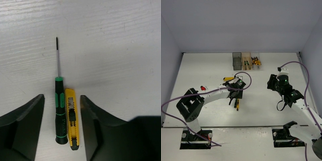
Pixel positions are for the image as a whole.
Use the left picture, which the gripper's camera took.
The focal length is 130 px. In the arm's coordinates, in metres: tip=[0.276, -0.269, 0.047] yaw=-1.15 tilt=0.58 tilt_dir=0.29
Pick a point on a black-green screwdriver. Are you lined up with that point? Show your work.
Black-green screwdriver: at (59, 114)
Going straight down, the gripper lands at: (60, 91)
Offset right in the picture ≈ -0.004 m
Offset up in the picture ≈ -0.032 m
Picture right, in the arm's axes = (cos(yaw), sin(yaw)) = (cos(-1.15), sin(-1.15)) = (0.408, -0.913)
Picture up, in the arm's axes = (-sin(yaw), cos(yaw)) = (0.913, 0.408)
Move = offset right × picture right + offset up × picture up = -0.004 × (0.408, -0.913) + (-0.032) × (0.913, 0.408) = (-0.031, -0.009) m
New position = tip + move = (0.276, -0.269) + (-0.031, -0.009) = (0.245, -0.278) m
Length of the move = √((-0.031)² + (-0.009)²) = 0.032 m
Lined up (within 0.02 m)? 0.032 ≥ 0.02, so no
